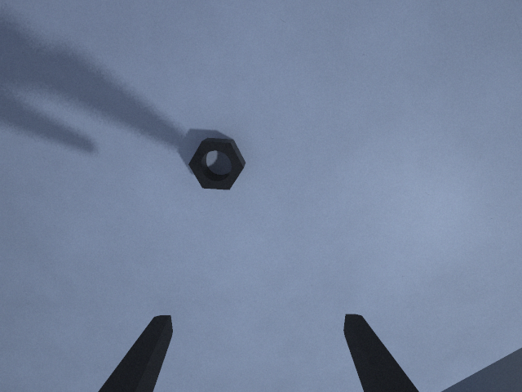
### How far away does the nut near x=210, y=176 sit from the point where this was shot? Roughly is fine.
approx. 192 mm

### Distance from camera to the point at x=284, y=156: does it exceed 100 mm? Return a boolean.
true

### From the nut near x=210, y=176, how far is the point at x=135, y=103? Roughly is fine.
approx. 71 mm

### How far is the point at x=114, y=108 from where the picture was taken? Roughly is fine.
approx. 189 mm

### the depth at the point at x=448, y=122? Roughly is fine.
approx. 186 mm

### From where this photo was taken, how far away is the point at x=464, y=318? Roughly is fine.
approx. 238 mm

